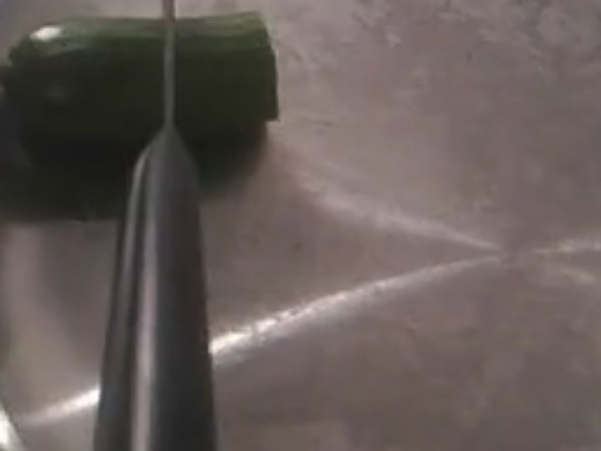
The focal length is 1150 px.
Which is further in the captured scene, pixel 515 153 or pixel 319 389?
pixel 515 153

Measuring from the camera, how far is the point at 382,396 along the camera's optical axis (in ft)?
0.779

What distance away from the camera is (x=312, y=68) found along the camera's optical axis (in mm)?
292

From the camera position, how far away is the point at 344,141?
11.00 inches

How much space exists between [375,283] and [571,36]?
10.8 cm

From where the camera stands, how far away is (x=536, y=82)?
0.309 metres

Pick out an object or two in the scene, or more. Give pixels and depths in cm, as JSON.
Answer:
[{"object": "vegetable", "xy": [139, 75], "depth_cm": 23.2}]

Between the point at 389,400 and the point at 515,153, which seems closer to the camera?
the point at 389,400

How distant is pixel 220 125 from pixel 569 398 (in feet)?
0.309

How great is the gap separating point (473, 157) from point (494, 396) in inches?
2.62

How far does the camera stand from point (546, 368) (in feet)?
0.833

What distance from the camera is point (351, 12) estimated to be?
1.011 ft

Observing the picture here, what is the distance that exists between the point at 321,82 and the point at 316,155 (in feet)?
0.079

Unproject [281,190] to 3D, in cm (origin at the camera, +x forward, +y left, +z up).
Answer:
(26.5, 0.4, 0.8)

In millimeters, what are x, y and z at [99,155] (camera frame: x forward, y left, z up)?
(241, 42, 15)

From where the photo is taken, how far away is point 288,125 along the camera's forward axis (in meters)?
0.278

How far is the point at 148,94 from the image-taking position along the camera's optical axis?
0.767 ft
